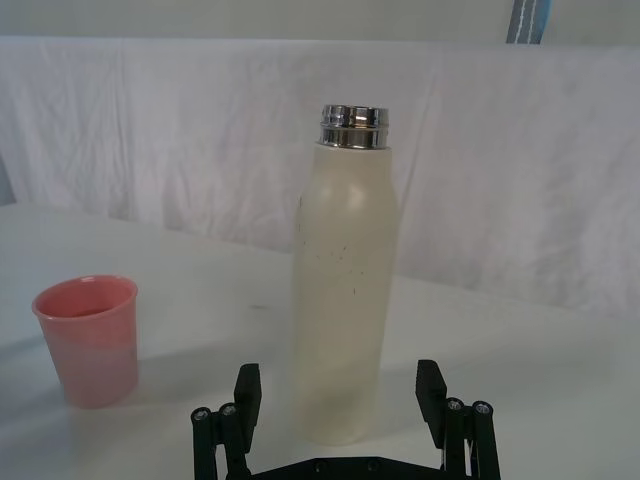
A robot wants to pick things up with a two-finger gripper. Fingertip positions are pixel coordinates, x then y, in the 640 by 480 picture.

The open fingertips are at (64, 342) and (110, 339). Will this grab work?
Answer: No

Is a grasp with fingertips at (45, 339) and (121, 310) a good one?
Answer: No

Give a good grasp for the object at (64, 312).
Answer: [[21, 345], [156, 316]]

